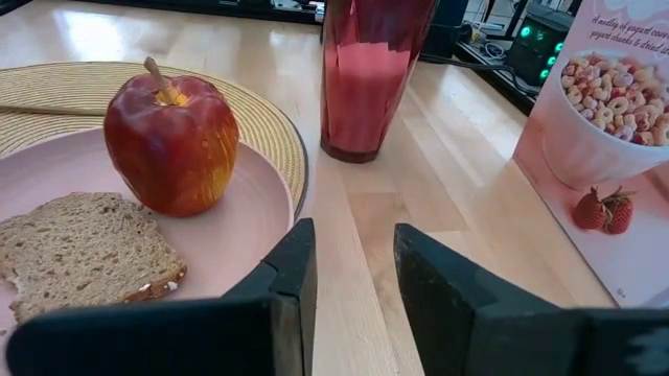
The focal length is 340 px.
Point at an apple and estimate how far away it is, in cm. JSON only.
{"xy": [170, 123], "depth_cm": 18.2}
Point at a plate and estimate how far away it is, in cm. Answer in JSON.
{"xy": [224, 239], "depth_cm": 22.2}
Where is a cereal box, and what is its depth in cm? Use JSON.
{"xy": [591, 156], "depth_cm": 26.7}
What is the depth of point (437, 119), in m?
0.419
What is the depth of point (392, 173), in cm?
32.1
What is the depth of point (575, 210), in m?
0.279
